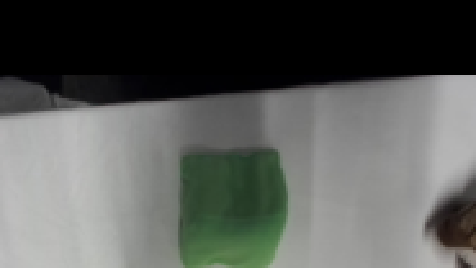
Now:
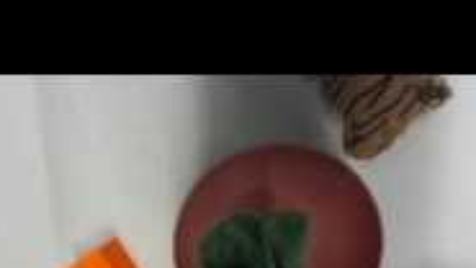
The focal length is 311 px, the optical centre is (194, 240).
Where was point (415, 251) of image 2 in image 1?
out of view
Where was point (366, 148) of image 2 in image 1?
out of view
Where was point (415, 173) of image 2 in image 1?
out of view
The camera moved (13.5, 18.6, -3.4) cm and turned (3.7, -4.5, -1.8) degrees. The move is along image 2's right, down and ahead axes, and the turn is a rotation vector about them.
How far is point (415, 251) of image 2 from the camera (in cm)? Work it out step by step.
Same point in image 1: out of view, so can't triangulate
Depth by eye ≈ 31.1 cm
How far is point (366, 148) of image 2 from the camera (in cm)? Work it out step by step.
Same point in image 1: out of view, so can't triangulate
Depth by eye ≈ 26.7 cm
